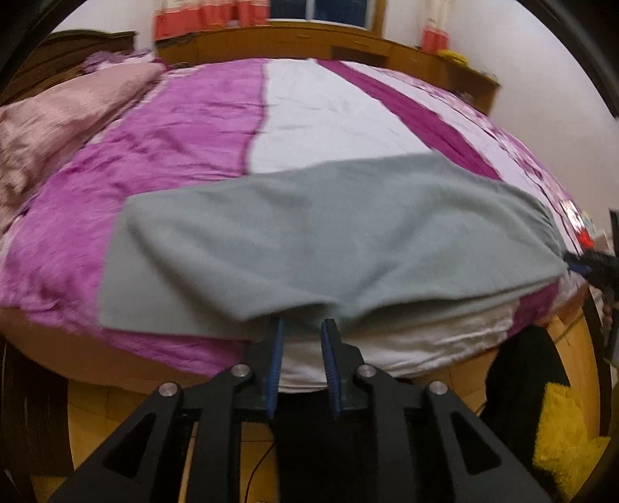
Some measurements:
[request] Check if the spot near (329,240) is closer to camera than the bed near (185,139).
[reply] yes
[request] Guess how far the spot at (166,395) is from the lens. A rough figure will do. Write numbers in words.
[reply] six centimetres
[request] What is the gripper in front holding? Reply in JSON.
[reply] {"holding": null}
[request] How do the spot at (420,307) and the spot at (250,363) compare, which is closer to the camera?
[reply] the spot at (250,363)
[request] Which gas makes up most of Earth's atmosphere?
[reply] Nitrogen
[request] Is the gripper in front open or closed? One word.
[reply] Open
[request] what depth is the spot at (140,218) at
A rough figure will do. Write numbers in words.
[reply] sixteen centimetres
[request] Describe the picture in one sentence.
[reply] A grey piece of fabric lies across a bed with a purple and white cover, with a black two-fingered gripper in front of it.
